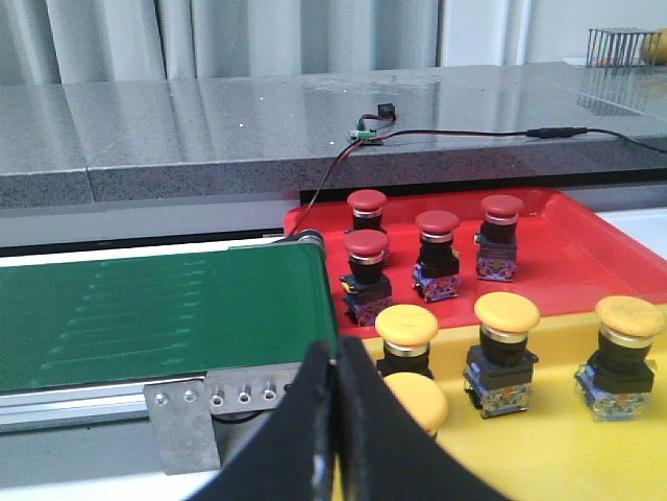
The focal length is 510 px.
Looking at this photo, what's the depth of the yellow tray @ (x=542, y=450)? About 313 millimeters from the camera.
What is the true 3D distance from the yellow tray @ (x=542, y=450) to the red tray @ (x=584, y=252)? They're about 284 millimeters apart.
From the camera, how far is the red tray @ (x=584, y=252)? Approximately 536 millimeters.
Between the green conveyor belt @ (x=157, y=307) and pixel (x=529, y=68), how far is it? It's about 1005 millimeters.
Find the depth of the green conveyor belt @ (x=157, y=307). Roughly 347 millimeters from the viewpoint.
What's the depth to pixel (x=143, y=152)? Roughly 586 millimeters from the viewpoint.
Depth comparison between pixel (x=574, y=240) and pixel (x=647, y=404): which is farther? It's pixel (x=574, y=240).
how far away is pixel (x=226, y=432) from the camera in this shot That's 338 millimeters.
